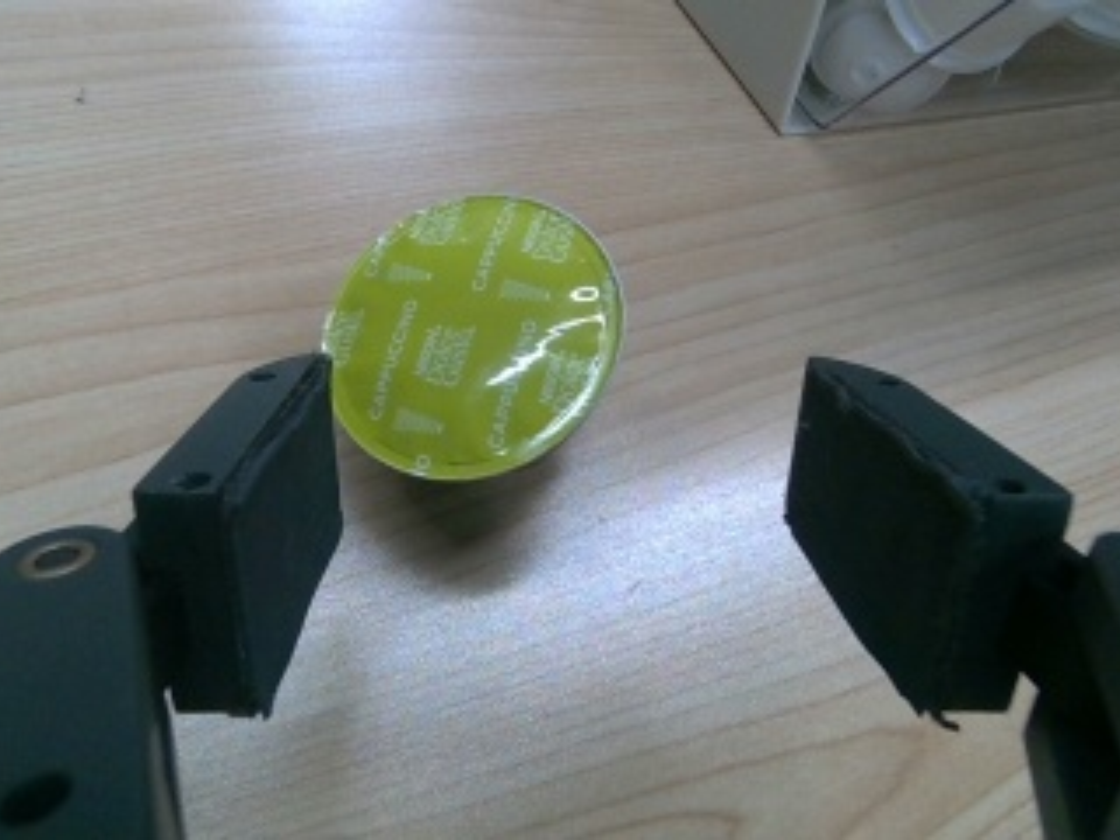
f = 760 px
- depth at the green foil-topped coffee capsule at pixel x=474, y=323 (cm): 12.5
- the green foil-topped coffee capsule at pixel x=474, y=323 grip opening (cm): 4.9
